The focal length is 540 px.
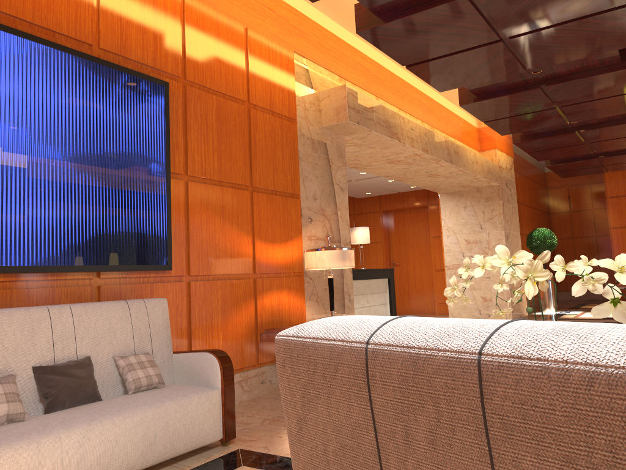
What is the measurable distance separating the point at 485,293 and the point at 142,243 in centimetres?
878

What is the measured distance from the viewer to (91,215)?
139 inches

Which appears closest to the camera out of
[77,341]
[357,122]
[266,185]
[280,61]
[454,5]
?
[77,341]

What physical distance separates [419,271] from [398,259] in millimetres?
655

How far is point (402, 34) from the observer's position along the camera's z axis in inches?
203

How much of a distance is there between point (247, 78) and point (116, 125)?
1706mm

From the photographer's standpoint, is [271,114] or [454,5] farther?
[271,114]

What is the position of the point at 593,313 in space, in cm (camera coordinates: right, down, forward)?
(103, 37, 199)

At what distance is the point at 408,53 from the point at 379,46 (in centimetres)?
37

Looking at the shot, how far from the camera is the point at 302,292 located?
5.48m

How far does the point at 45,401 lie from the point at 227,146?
2593 mm

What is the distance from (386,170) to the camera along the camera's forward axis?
895 cm

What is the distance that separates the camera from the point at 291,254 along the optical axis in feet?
17.7

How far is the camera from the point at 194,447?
3.15 meters

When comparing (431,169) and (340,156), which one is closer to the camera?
(340,156)

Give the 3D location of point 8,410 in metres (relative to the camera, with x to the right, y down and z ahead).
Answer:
(-1.43, 0.93, 2.55)

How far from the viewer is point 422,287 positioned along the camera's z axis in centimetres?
1365

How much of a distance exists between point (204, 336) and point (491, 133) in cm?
871

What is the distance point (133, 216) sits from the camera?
12.5ft

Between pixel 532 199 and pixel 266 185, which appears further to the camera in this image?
pixel 532 199

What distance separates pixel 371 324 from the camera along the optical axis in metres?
0.62

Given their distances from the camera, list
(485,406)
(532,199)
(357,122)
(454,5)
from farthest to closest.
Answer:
(532,199)
(357,122)
(454,5)
(485,406)

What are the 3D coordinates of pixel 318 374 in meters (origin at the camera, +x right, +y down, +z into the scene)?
(0.01, 0.19, 0.65)
